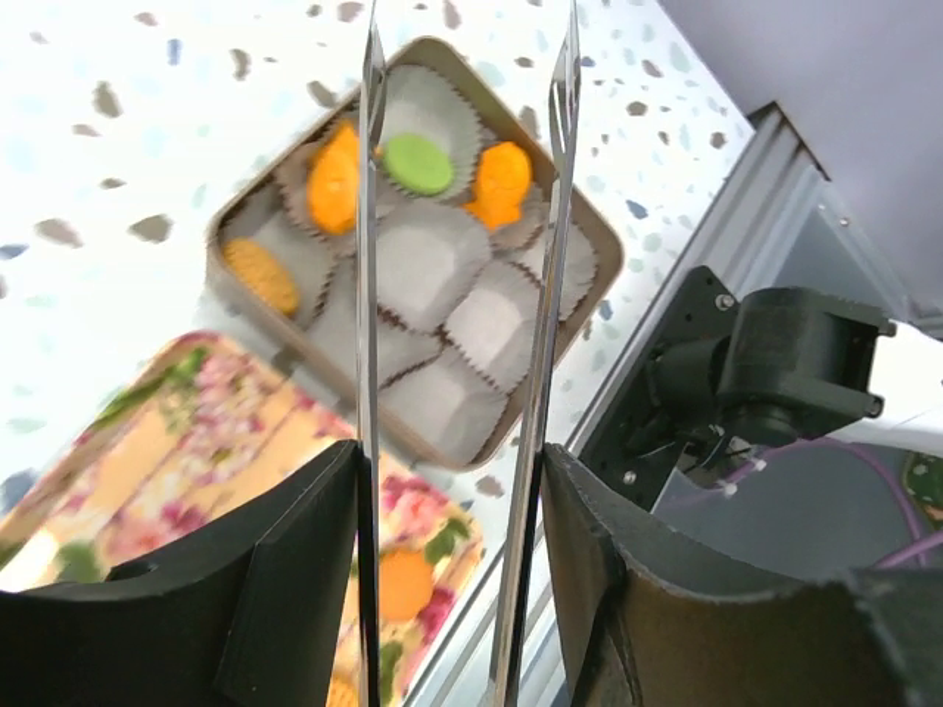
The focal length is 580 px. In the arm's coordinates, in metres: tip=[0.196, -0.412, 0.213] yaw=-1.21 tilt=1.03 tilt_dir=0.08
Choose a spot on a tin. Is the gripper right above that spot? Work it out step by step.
Tin: at (215, 262)
Where the gripper would land: (316, 441)
Error right in the image ≈ -0.058 m
Error up in the image ≈ 0.082 m
Image right, in the arm's axes = (cos(yaw), sin(yaw)) = (cos(-1.21), sin(-1.21)) = (0.353, -0.936)
Image up, in the arm's axes = (-sin(yaw), cos(yaw)) = (0.936, 0.353)
Move = error right × image right + error up × image up = -0.058 × (0.353, -0.936) + 0.082 × (0.936, 0.353) = (0.056, 0.083) m
New position = tip + move = (0.196, -0.412) + (0.056, 0.083) = (0.252, -0.329) m
Distance to move = √(0.056² + 0.083²) = 0.100 m
Lined up (within 0.02 m)? 0.100 ≥ 0.02, so no
